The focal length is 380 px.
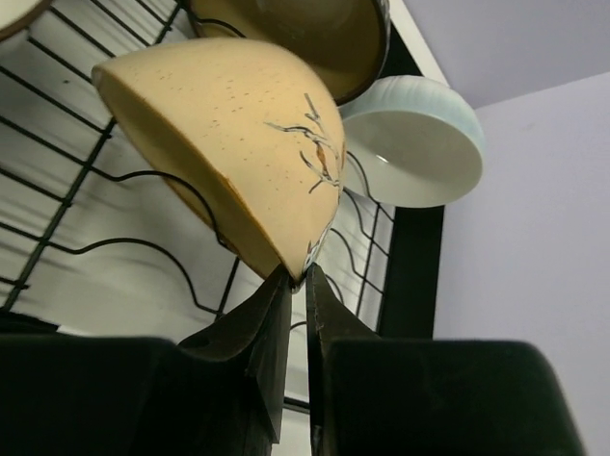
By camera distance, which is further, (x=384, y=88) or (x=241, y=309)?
(x=384, y=88)

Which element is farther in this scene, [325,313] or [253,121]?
[253,121]

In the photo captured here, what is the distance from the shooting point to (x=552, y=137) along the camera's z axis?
1.700 ft

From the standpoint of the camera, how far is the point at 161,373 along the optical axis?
43 mm

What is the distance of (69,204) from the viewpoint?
0.567 ft

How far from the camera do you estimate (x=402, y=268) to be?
336 millimetres

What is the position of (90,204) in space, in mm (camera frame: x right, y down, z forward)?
(-102, -11, 180)

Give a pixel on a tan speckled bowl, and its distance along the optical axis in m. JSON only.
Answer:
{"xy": [228, 161], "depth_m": 0.108}

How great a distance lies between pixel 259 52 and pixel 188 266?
0.131m

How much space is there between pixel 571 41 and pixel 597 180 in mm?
184

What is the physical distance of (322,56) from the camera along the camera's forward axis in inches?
9.24

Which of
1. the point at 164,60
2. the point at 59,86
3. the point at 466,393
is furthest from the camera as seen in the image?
the point at 59,86

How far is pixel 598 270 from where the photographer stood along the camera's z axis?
419 mm

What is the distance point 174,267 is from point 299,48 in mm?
156

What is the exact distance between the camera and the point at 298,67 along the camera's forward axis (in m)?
0.137

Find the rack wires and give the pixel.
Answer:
(113, 239)

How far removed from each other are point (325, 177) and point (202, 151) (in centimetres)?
4.5

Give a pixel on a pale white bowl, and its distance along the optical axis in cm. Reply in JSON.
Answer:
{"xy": [415, 141], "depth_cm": 26.8}

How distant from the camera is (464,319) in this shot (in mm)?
492

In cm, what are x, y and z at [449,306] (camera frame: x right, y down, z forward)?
(19.8, 10.7, 51.4)
